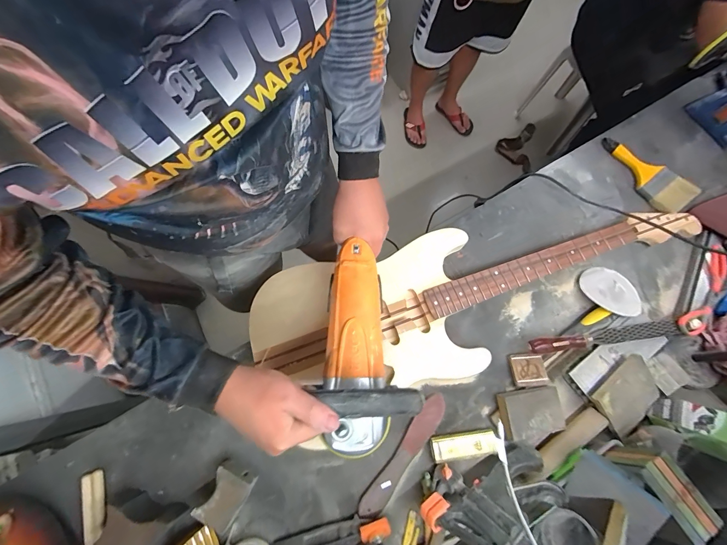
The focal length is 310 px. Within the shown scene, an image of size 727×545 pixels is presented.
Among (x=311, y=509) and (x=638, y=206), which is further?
(x=638, y=206)

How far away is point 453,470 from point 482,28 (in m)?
1.465

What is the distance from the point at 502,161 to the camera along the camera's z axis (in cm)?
166.7

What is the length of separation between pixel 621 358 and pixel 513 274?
9.69 inches

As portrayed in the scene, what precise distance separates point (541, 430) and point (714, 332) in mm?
418

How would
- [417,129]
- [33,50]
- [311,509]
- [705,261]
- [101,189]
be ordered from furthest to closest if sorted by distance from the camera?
[417,129] → [705,261] → [311,509] → [101,189] → [33,50]

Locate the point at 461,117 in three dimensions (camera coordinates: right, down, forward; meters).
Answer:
(0.528, -0.836, 1.693)

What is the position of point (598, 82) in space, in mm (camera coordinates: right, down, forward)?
(914, -738, 1218)

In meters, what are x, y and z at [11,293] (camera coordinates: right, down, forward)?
(-0.316, 0.019, 0.281)

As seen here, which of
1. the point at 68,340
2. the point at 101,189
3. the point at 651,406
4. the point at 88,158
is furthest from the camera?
the point at 651,406

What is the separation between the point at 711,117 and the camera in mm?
767

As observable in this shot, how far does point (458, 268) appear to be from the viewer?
648 mm

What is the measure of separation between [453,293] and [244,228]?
1.261 feet

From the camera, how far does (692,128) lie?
79.3cm

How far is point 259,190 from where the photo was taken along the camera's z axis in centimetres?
34.8

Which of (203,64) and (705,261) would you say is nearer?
(203,64)

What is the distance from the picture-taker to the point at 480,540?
1.356 ft

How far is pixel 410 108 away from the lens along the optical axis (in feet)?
5.270

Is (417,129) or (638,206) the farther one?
(417,129)

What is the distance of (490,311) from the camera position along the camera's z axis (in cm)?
62.1

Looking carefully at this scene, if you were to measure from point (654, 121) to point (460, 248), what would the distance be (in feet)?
2.192

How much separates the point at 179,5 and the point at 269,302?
19.25 inches

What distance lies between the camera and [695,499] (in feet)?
1.383
